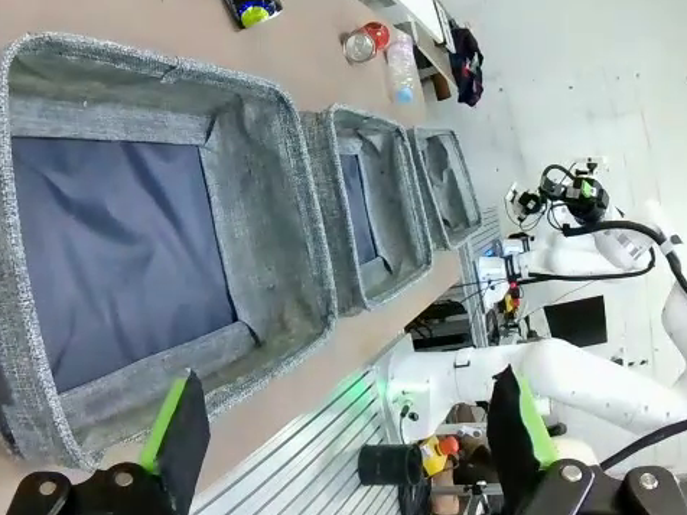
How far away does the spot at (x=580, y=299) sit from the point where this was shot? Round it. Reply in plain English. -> The distance between the lens and the spot at (x=580, y=299) is 2.8 metres.
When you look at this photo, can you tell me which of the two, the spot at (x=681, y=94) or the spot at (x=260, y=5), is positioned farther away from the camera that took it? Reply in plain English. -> Comparing how far the spot at (x=681, y=94) and the spot at (x=260, y=5) are from the camera, the farther is the spot at (x=681, y=94).
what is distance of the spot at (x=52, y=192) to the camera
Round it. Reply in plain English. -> The z-distance from the camera to the spot at (x=52, y=192) is 0.3 metres.
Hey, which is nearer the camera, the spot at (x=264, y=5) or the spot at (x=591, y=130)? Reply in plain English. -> Comparing how far the spot at (x=264, y=5) and the spot at (x=591, y=130) are from the camera, the nearer is the spot at (x=264, y=5).
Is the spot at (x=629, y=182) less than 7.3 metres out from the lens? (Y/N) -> Y
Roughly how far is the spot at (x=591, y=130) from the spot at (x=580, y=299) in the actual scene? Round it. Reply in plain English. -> Straight-line distance, the spot at (x=591, y=130) to the spot at (x=580, y=299): 1.3 metres.
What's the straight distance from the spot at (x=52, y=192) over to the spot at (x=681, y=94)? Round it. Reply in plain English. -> Going straight from the spot at (x=52, y=192) to the spot at (x=681, y=94) covers 3.8 metres.
